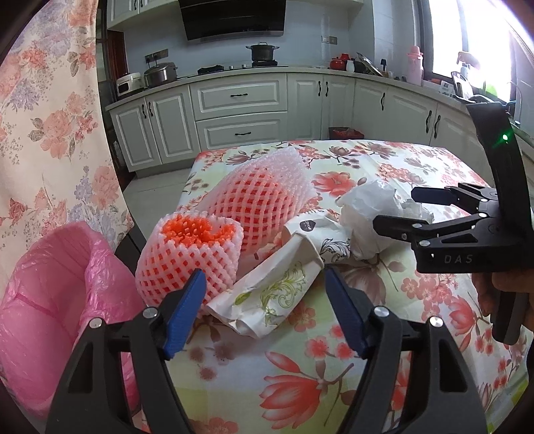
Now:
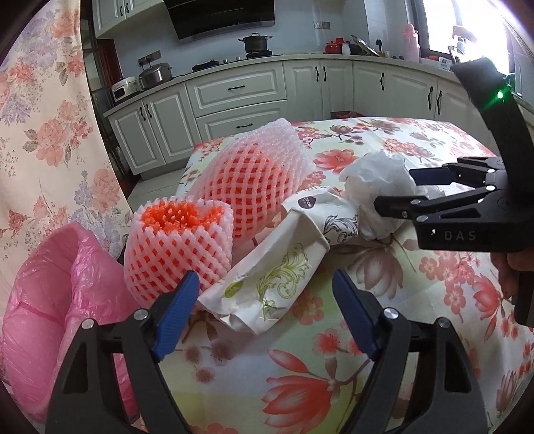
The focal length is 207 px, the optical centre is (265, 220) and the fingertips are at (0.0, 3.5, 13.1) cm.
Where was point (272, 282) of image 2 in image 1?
[274, 293]
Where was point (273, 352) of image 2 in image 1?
[270, 354]
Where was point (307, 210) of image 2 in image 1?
[308, 233]
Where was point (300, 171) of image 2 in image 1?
[303, 196]
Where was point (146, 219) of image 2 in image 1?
[168, 232]
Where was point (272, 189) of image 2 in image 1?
[278, 211]
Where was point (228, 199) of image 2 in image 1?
[237, 217]
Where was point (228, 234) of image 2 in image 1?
[238, 250]
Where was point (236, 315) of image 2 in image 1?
[242, 320]
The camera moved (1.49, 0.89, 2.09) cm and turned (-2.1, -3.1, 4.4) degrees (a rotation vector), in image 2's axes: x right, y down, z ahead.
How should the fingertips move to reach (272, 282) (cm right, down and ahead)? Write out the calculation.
In image 1: (274, 293)
Lens distortion: small
Without the rotation = (274, 293) rotated by (2.1, 3.1, -4.4) degrees = (290, 284)
Disparity in x = 290 - 272 = 18 px
Pixels from centre = 290 - 265 = 25 px
Depth = (focal length * move right - pixels from centre * move ahead) / disparity = (207 * 1.49 - 25 * 2.09) / 18 = (308.43 - 52.25) / 18 = 256.18 / 18 = 14.2 cm
Right of the camera = (x - centre x) * depth / focal length = (272 - 265) * 14.2 / 207 = 0.5 cm
Down from the camera = (y - centre y) * depth / focal length = (282 - 220) * 14.2 / 207 = 4.3 cm
Offset = (right, down, depth) - fingertips = (0.5, 4.3, 14.2) - (0.0, 3.5, 13.1) = (0.5, 0.8, 1.1) cm
Between the fingers? maybe
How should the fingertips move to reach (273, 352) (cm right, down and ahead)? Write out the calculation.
In image 1: (270, 354)
Lens distortion: too large to triangulate
Depth by eye: about 12.8 cm
Right of the camera: about 0.5 cm
Down from the camera: about 9.6 cm
Offset = (right, down, depth) - fingertips = (0.5, 9.6, 12.8) - (0.0, 3.5, 13.1) = (0.5, 6.1, -0.3) cm
Between the fingers? no
